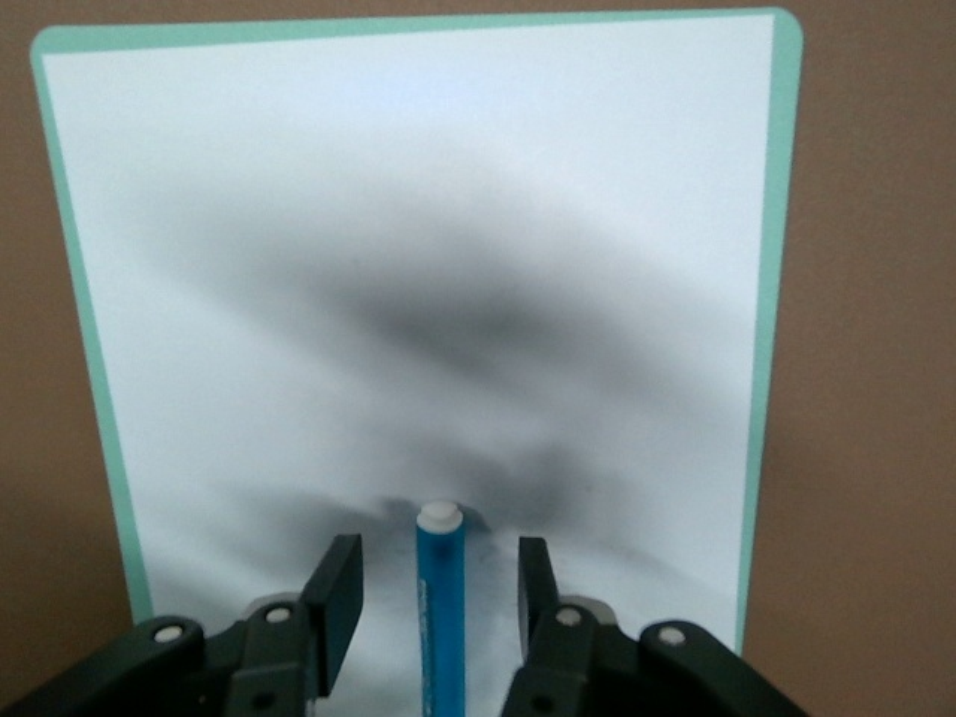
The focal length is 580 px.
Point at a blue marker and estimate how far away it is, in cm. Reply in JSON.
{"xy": [439, 605], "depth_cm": 18.4}
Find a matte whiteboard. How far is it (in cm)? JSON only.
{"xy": [418, 269], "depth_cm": 18.0}
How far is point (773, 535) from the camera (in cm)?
19.9
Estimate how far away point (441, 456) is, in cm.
19.4
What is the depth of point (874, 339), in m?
0.183
